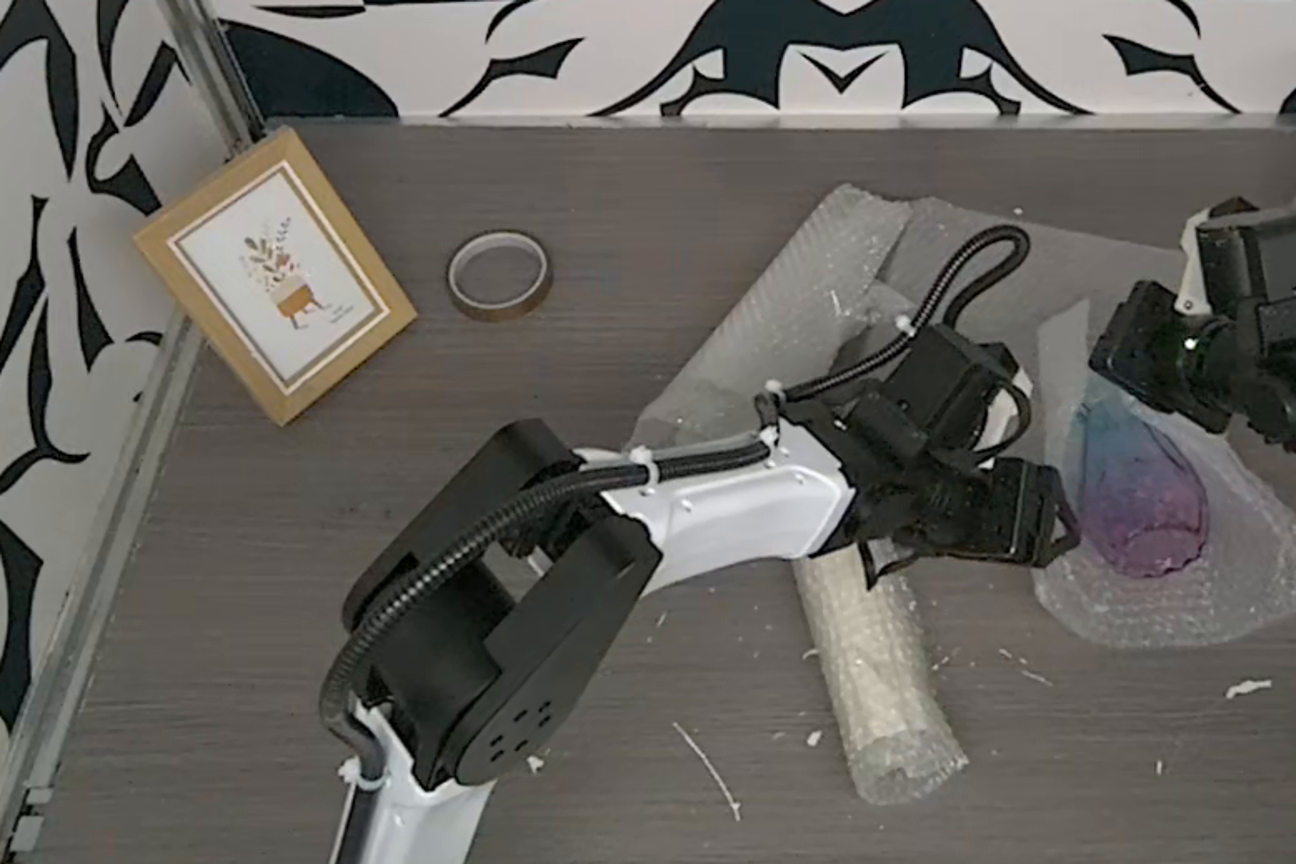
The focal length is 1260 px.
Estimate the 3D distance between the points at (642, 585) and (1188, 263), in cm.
73.6
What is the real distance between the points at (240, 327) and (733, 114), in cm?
50.6
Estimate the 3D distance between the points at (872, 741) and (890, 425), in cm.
21.5
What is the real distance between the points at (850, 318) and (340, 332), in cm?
41.7
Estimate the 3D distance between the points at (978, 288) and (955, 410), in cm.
10.8
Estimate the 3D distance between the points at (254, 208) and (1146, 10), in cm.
79.6
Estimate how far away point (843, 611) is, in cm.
85.8
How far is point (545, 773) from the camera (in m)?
0.85
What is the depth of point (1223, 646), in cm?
90.1
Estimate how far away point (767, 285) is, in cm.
102.0
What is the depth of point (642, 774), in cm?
85.3
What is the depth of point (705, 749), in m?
0.86
